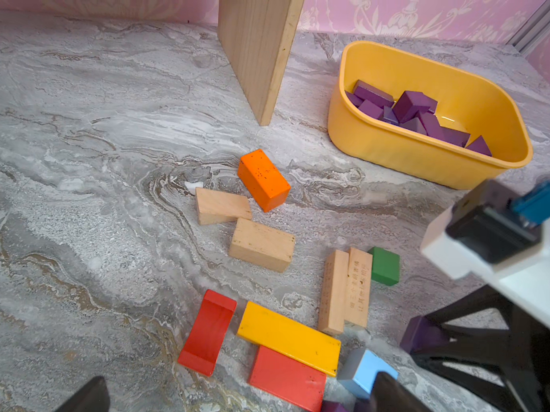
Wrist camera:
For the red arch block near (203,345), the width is 2.8 centimetres.
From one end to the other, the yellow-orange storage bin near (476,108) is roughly 24.8 centimetres.
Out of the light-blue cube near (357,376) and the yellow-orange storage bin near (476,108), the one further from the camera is the yellow-orange storage bin.
